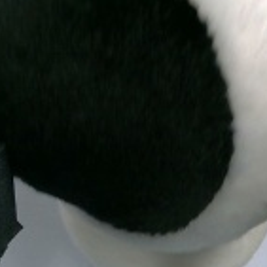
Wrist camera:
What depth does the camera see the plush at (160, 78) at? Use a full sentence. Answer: The z-distance from the camera to the plush at (160, 78) is 10.4 centimetres.
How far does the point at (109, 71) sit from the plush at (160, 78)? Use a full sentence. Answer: Taking depth into account, the plush at (160, 78) and the point at (109, 71) are 1.3 centimetres apart.
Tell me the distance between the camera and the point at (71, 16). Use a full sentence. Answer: The point at (71, 16) is at a depth of 10.5 centimetres.
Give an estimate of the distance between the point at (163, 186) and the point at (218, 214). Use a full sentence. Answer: The actual distance between the point at (163, 186) and the point at (218, 214) is close to 2.4 centimetres.
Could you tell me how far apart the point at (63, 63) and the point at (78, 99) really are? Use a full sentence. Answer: The vector from the point at (63, 63) to the point at (78, 99) has a length of 1.0 centimetres.
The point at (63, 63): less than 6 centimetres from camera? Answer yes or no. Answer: No
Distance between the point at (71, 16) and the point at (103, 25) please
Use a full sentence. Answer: From the point at (71, 16) to the point at (103, 25) it is 0.9 centimetres.
